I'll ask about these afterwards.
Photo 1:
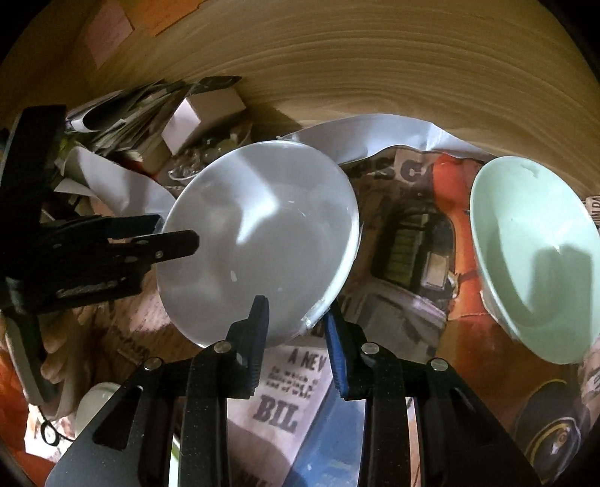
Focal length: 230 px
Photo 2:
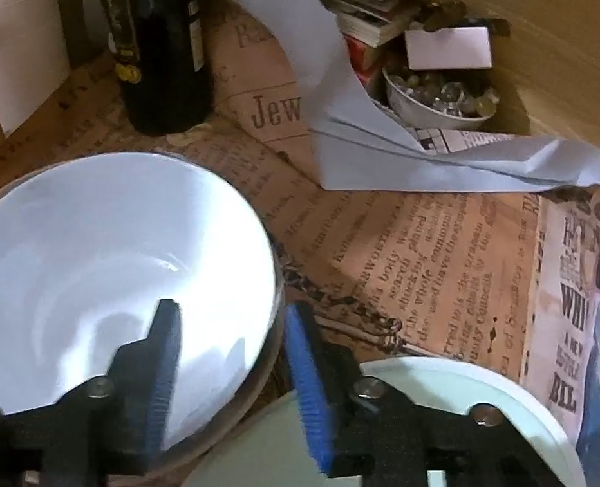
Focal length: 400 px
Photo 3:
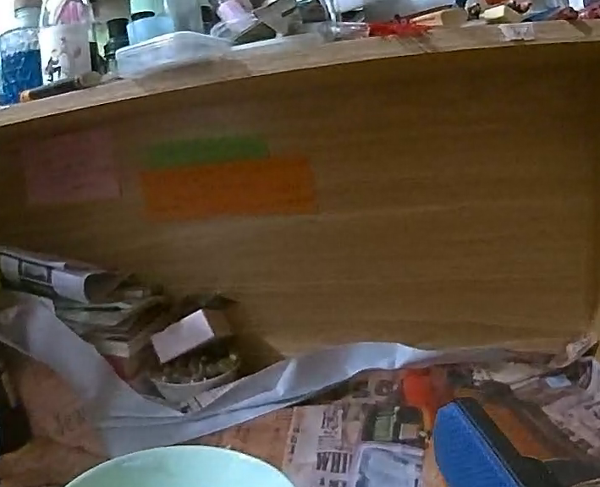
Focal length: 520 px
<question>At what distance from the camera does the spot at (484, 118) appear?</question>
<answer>about 52.0 centimeters</answer>
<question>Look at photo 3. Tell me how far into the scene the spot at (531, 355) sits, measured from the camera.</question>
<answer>about 56.1 centimeters</answer>
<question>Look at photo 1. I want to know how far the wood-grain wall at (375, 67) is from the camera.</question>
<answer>about 14.0 centimeters</answer>
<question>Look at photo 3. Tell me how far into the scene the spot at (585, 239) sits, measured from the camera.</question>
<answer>about 52.4 centimeters</answer>
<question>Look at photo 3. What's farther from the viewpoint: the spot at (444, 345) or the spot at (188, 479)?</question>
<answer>the spot at (444, 345)</answer>
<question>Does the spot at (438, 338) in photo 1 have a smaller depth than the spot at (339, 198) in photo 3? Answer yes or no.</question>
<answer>yes</answer>
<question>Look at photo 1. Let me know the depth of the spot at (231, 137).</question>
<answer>about 20.7 centimeters</answer>
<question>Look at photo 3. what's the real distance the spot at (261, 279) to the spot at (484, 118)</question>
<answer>about 30.9 centimeters</answer>
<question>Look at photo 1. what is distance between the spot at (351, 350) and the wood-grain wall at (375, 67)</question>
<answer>about 20.4 centimeters</answer>
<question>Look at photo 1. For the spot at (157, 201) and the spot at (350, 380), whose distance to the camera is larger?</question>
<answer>the spot at (157, 201)</answer>
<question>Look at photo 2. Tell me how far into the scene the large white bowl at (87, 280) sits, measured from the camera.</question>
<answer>about 15.6 centimeters</answer>
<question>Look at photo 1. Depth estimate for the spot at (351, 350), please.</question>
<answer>about 7.9 centimeters</answer>
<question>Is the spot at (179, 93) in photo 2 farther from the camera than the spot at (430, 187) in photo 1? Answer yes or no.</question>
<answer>yes</answer>
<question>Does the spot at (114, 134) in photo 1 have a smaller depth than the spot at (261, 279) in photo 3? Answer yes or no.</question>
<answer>yes</answer>
